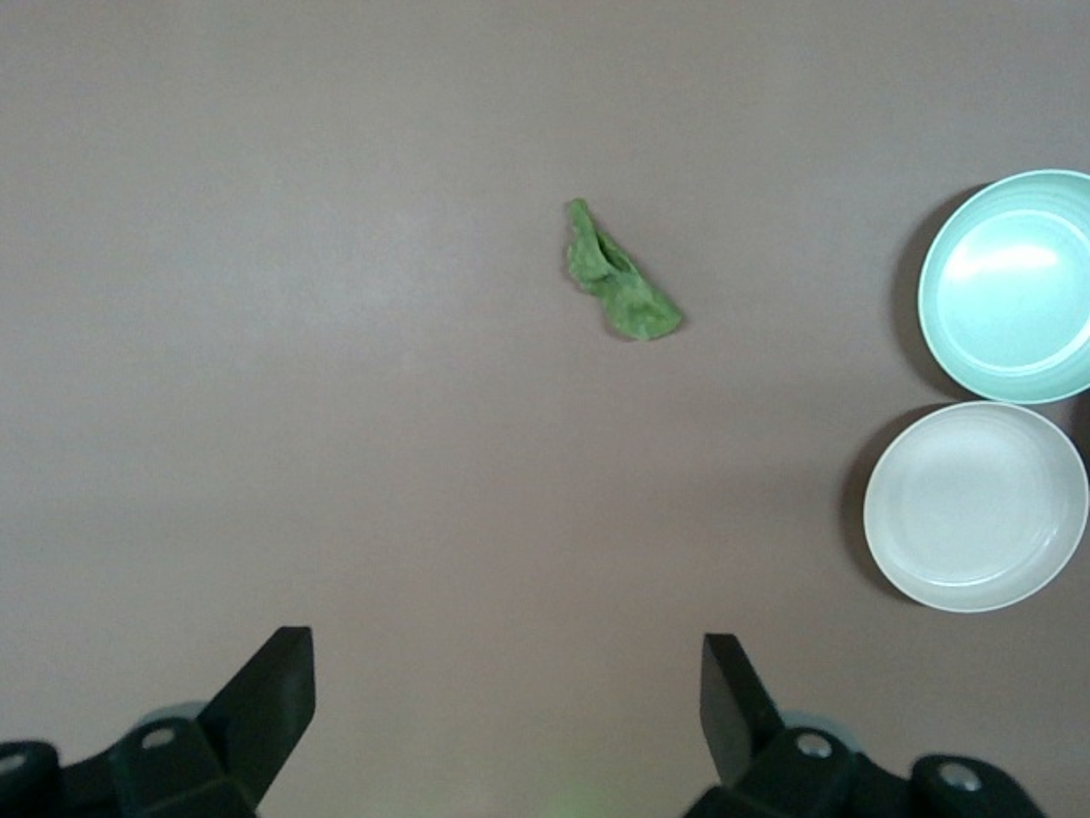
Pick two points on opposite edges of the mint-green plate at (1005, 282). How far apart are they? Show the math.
True span ≈ 18.9 cm
Edge pixels: (1003, 179), (1003, 399)
Apparent span = 399 - 179 = 220 px
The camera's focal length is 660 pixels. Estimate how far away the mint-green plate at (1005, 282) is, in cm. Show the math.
Depth = focal length · true span / apparent span = 660 · 18.9 / 220 = 56.7 cm
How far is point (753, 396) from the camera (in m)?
0.61
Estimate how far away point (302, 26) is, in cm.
58.5
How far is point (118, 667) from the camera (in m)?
0.68
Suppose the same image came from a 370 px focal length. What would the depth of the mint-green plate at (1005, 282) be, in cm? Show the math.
Depth = focal length · true span / apparent span = 370 · 18.9 / 220 = 31.8 cm
